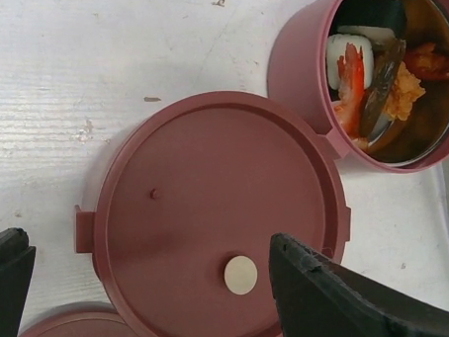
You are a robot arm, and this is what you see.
required lateral move for the food at [370, 17] - Right.
depth reading for the food at [370, 17] - 0.310 metres.
